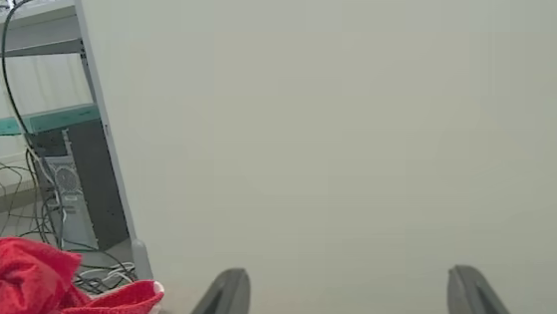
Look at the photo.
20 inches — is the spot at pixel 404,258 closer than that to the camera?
no

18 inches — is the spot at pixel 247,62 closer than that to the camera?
no

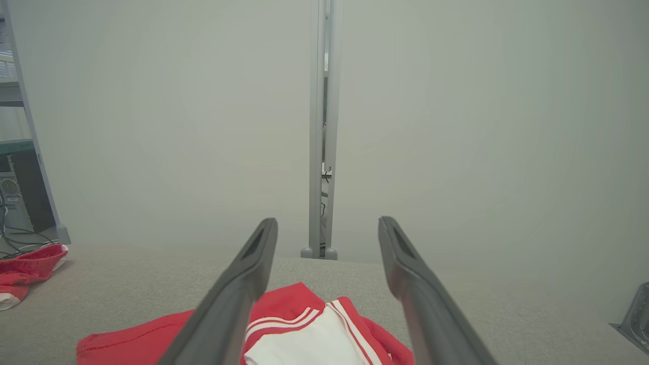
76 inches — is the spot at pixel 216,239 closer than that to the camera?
yes

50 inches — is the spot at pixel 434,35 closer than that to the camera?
yes

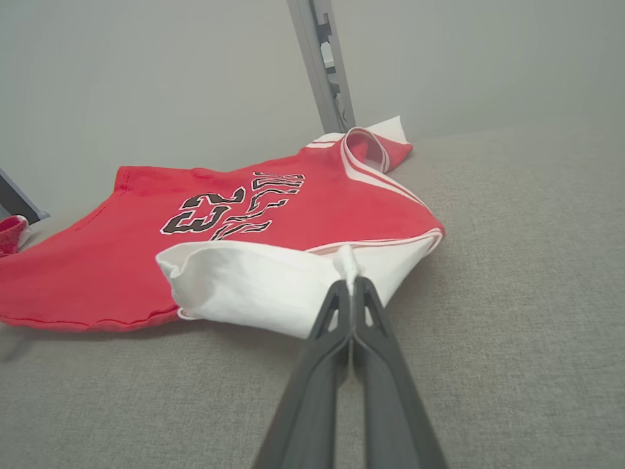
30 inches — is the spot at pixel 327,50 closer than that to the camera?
yes

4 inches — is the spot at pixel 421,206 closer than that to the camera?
no

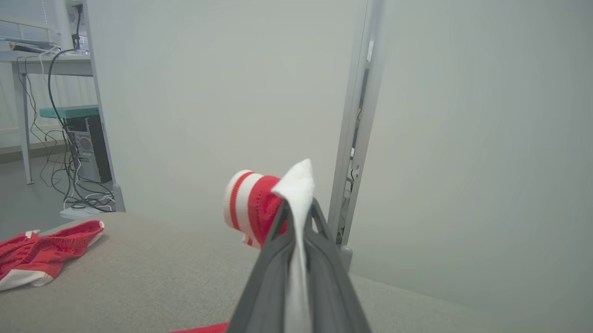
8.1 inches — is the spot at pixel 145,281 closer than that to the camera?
no

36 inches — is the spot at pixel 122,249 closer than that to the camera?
yes

